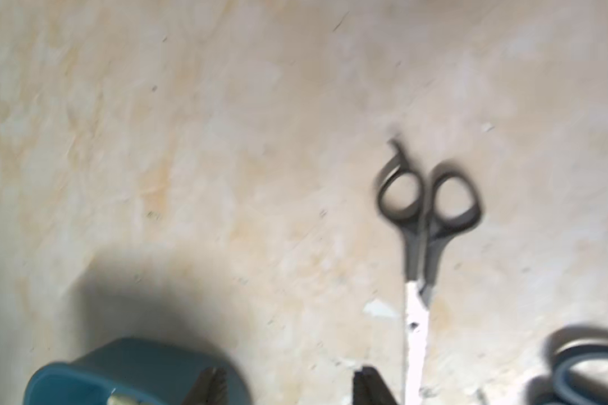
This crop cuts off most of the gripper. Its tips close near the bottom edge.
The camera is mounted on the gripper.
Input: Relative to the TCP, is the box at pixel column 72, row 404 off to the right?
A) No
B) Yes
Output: A
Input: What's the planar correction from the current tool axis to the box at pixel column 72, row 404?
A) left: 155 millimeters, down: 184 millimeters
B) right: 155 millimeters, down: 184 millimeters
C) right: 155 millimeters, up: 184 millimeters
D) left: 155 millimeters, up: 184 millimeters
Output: A
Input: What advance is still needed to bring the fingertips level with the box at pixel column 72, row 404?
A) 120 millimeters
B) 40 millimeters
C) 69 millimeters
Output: A
